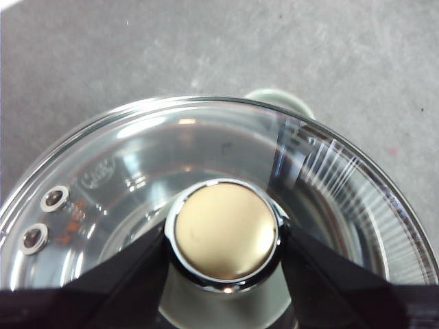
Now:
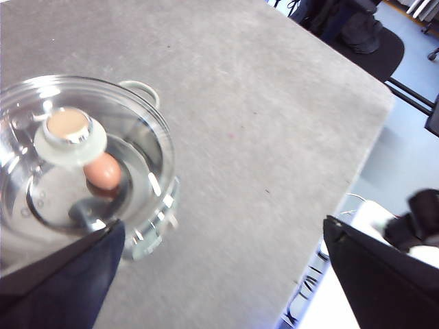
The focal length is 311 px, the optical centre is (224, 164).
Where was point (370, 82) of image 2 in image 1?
out of view
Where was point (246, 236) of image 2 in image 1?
out of view
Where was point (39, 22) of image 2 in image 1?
[107, 0]
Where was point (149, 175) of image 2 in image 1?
hidden
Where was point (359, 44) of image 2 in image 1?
out of view
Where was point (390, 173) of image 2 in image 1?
out of view
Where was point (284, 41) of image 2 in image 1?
out of view
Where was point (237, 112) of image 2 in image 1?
[396, 111]
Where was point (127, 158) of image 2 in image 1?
hidden
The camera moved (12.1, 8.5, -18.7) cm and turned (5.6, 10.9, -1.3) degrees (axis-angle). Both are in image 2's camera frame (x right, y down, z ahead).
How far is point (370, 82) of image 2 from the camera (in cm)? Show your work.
In image 1: out of view, so can't triangulate
Estimated depth ≈ 83.0 cm
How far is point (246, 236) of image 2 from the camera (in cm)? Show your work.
In image 1: out of view, so can't triangulate
Estimated depth ≈ 51.6 cm
